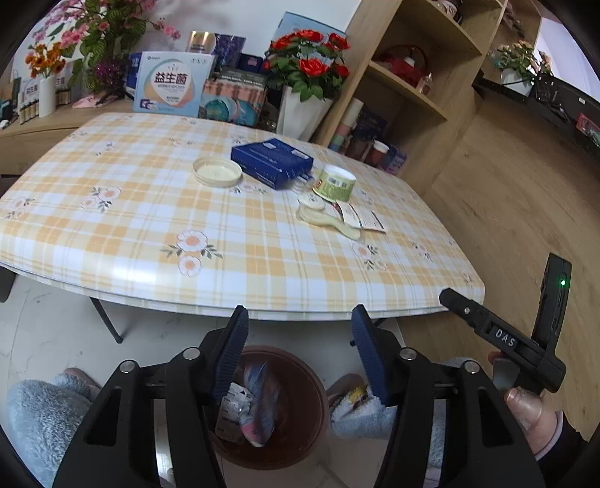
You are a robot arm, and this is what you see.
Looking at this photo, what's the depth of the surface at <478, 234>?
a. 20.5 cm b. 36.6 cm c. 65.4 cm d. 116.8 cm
c

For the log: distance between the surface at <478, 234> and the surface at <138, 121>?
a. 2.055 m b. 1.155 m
b

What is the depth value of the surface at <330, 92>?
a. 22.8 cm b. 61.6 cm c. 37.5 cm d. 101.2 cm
b

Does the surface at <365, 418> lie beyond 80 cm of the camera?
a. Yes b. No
b

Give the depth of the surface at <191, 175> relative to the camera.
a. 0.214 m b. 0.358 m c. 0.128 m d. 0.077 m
b

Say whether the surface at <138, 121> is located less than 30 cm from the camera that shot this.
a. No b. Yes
a

